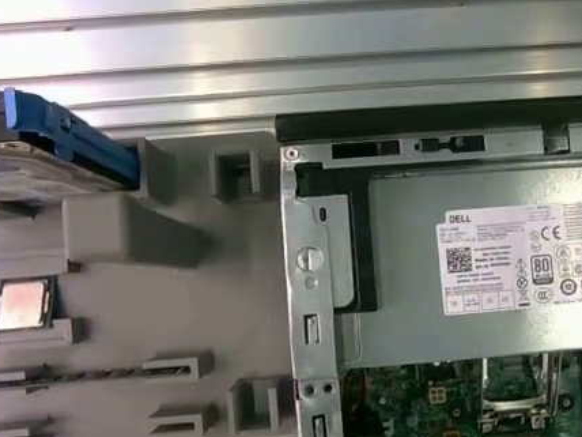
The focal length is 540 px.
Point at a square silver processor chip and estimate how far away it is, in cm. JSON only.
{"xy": [23, 301], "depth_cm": 35.5}
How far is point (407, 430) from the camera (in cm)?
35.4
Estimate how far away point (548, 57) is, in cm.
38.7
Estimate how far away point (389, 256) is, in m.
0.219
